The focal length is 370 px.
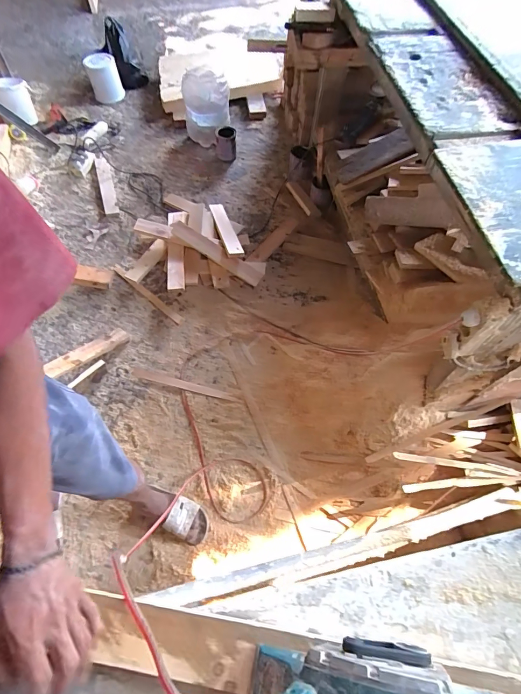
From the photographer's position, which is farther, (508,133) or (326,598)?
(508,133)

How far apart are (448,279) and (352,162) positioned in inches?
26.76

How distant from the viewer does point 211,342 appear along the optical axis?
1.479 meters

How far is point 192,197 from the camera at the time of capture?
189.7 centimetres

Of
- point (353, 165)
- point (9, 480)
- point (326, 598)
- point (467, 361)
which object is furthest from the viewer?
point (353, 165)

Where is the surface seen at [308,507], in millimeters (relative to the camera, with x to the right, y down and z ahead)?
(154, 514, 1178)

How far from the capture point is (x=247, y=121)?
2158 mm

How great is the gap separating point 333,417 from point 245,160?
5.145 ft

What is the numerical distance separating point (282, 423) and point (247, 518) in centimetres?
32.7

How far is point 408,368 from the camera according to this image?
3.581 feet

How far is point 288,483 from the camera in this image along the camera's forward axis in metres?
1.218

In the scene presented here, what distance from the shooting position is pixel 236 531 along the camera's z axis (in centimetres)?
114.7

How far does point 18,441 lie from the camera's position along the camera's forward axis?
0.396 m

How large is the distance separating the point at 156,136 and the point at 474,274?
188.0 cm

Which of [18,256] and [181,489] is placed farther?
[181,489]

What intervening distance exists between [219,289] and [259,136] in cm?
112.4

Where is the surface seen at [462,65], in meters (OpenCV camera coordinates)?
(0.575, -0.804, 1.050)

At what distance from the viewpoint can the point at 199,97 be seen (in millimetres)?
1949

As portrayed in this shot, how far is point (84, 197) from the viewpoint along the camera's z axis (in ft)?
6.177

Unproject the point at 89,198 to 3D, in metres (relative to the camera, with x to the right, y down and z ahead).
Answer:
(-0.868, -0.753, 1.871)

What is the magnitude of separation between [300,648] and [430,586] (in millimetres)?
188

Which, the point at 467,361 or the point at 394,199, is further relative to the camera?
the point at 394,199

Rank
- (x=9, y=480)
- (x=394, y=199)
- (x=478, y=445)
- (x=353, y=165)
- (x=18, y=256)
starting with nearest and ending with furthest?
(x=18, y=256) < (x=9, y=480) < (x=478, y=445) < (x=394, y=199) < (x=353, y=165)
